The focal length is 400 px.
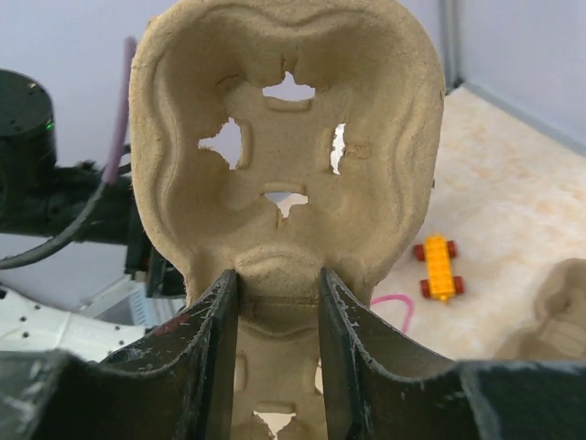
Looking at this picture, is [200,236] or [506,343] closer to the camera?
[200,236]

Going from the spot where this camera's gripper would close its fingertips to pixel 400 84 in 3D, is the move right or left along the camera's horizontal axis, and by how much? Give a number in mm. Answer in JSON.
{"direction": "right", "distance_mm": 43}

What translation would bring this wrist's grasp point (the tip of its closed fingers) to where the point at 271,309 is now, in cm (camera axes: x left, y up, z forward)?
(0.4, -1.2, 0.1)

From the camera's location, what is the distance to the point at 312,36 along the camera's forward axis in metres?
0.134

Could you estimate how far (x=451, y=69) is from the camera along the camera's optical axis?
870 mm

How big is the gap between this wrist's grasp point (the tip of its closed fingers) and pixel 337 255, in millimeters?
24

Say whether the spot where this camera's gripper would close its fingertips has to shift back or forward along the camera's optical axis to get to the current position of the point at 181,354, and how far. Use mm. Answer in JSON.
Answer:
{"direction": "back", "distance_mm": 75}

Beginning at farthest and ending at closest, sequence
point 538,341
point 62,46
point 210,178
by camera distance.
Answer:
point 62,46, point 538,341, point 210,178

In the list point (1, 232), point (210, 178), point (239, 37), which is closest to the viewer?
point (239, 37)

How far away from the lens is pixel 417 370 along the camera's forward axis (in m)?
0.065

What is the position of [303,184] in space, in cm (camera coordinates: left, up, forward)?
(-0.5, 1.6, 17.8)

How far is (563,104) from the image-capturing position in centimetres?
67.3

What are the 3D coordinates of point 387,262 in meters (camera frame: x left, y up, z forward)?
(-0.035, -0.016, 0.146)

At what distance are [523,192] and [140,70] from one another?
684 millimetres

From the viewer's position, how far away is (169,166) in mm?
141

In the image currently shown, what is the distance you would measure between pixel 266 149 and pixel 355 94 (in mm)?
45

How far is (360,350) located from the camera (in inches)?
3.04

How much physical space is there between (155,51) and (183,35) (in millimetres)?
11

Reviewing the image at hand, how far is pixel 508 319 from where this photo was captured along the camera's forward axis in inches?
21.76

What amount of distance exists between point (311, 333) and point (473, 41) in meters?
0.822

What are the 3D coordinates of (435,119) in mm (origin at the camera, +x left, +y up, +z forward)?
(-49, 35, 138)

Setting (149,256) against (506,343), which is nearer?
(149,256)

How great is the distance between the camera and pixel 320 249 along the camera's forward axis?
155 millimetres

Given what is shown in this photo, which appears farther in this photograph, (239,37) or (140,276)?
(140,276)

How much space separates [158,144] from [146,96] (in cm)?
1.6

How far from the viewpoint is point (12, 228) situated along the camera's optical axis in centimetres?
27.9

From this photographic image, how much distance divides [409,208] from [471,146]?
2.262ft
